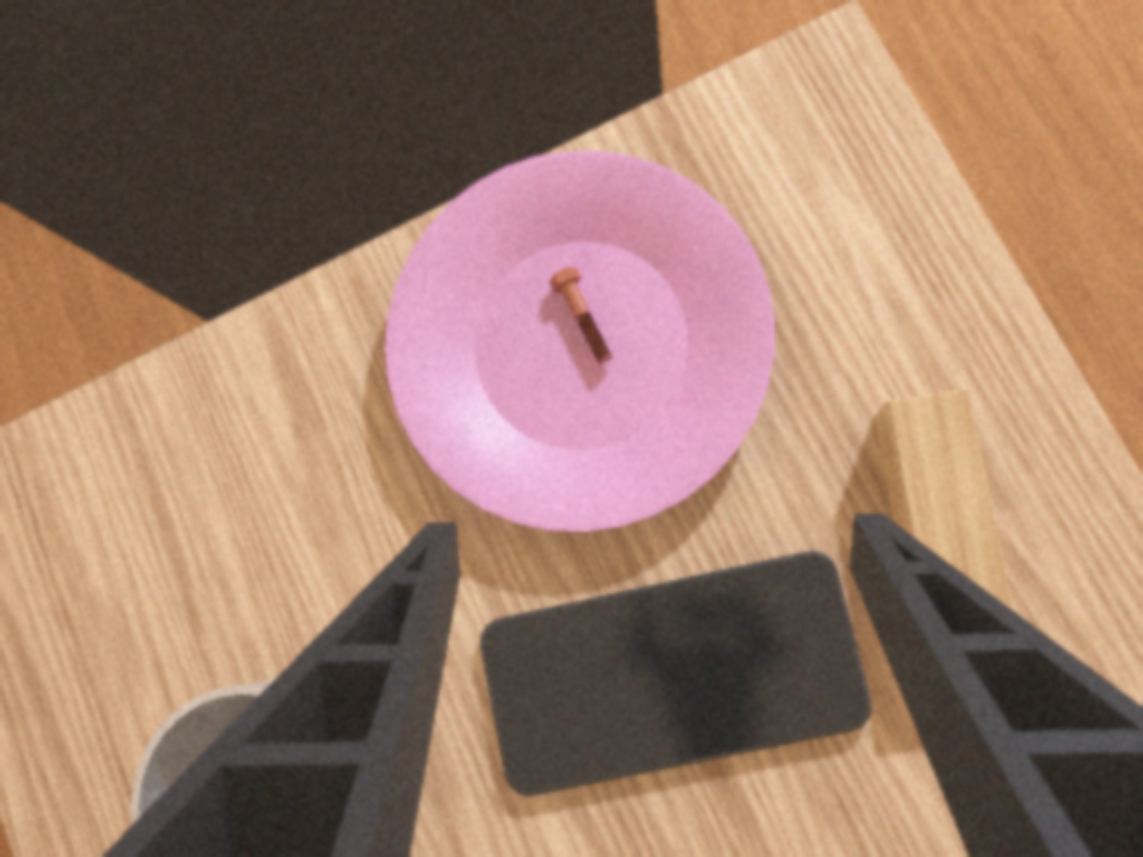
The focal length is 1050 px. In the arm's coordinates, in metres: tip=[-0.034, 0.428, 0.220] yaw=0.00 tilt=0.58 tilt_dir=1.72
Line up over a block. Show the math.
Block: at (943, 483)
Spot straight below the gripper: (683, 584)
Error right in the image ≈ 0.104 m
Error up in the image ≈ 0.037 m
Image right, in the arm's axes = (cos(yaw), sin(yaw)) = (cos(0.00), sin(0.00)) = (1.000, 0.000)
Image up, in the arm's axes = (-sin(yaw), cos(yaw)) = (0.000, 1.000)
Move = error right · image right + error up · image up = 0.104 · (1.000, 0.000) + 0.037 · (0.000, 1.000) = (0.104, 0.037) m
Goal = tip + move = (-0.034, 0.428) + (0.104, 0.037) = (0.070, 0.465) m
Length of the move = √(0.104² + 0.037²) = 0.110 m
Lined up before moving (within 0.02 m)? 0.110 ≥ 0.02, so no
